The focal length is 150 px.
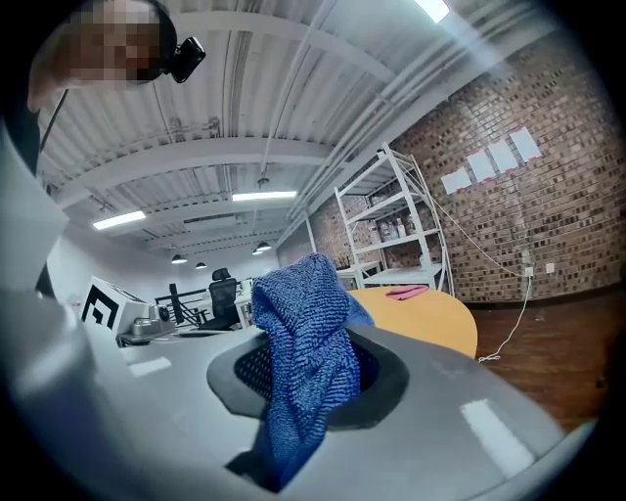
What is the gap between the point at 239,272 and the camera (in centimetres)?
473.8

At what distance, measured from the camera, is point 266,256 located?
16.922 ft

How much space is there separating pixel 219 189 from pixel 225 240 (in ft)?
8.353

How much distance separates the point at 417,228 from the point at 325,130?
2.059 metres

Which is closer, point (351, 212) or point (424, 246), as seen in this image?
point (424, 246)

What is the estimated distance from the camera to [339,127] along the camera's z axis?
198.6 cm

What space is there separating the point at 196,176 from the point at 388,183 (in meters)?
3.230

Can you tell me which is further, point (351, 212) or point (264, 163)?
point (351, 212)

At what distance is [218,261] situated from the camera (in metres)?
4.566

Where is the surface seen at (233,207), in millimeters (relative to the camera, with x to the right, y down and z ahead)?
(-1928, -955, 3269)

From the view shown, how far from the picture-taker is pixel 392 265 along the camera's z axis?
211.6 centimetres

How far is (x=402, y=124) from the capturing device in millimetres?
1446

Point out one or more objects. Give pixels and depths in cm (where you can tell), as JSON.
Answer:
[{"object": "blue cloth", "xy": [307, 362]}, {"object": "pink cloth", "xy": [405, 291], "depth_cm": 66.3}]

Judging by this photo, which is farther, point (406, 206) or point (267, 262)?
point (267, 262)

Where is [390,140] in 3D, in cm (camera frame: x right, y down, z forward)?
(111.6, -152.3, 168.0)

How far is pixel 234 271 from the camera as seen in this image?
468.3cm

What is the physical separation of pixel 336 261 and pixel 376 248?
183.3 cm

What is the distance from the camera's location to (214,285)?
6.827ft
